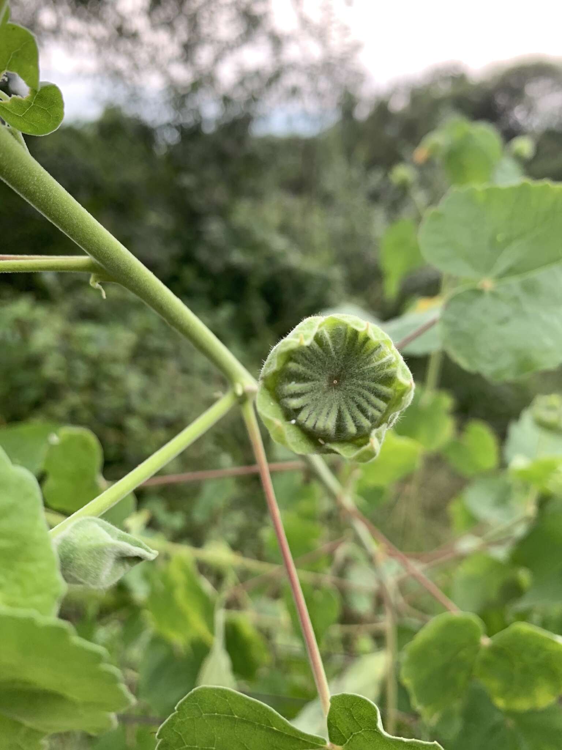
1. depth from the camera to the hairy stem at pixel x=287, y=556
9.8 cm
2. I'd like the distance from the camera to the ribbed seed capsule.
8.9 cm
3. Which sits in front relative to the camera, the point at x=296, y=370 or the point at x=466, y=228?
the point at x=296, y=370
